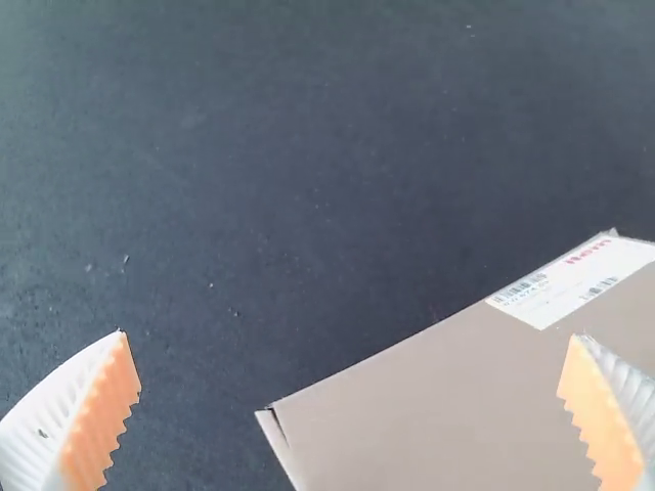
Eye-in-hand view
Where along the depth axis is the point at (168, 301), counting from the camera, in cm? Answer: 30.5 cm
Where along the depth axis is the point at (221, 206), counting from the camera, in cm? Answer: 32.5 cm
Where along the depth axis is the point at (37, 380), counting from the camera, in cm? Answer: 28.2 cm
